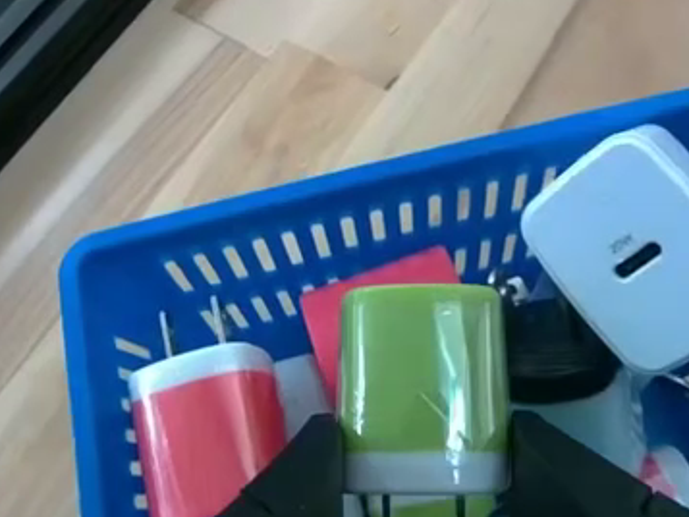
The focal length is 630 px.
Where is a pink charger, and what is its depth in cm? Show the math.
Pixel: (205, 417)
Endpoints: (136, 427), (278, 403)
Apparent size = √((278 - 136)² + (427 - 403)²) = 144 px
Physical size ≈ 2.7 cm
Distance = focal length × physical size / apparent size = 630 × 2.7 / 144 = 11.8 cm
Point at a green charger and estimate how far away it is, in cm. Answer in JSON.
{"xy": [419, 404], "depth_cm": 9.5}
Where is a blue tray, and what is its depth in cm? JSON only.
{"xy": [118, 290], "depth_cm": 12.9}
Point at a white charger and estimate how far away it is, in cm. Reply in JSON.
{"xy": [645, 259], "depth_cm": 10.4}
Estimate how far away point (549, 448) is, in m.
0.089
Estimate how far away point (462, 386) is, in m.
0.096
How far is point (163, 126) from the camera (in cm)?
20.5
